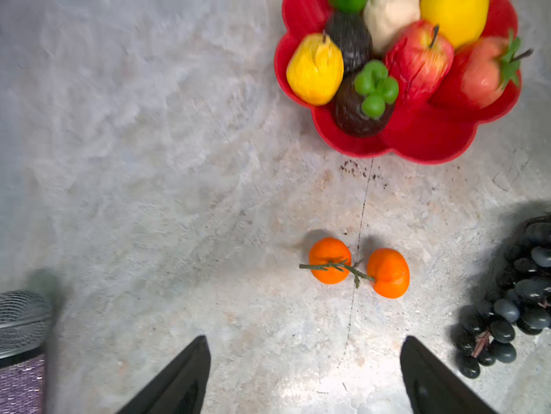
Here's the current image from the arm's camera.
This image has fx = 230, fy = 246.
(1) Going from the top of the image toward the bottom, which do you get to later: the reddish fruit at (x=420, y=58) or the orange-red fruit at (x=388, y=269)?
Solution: The orange-red fruit
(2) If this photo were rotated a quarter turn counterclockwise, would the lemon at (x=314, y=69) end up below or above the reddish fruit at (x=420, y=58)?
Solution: Below
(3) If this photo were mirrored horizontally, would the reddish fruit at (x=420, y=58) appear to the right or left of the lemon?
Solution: Left
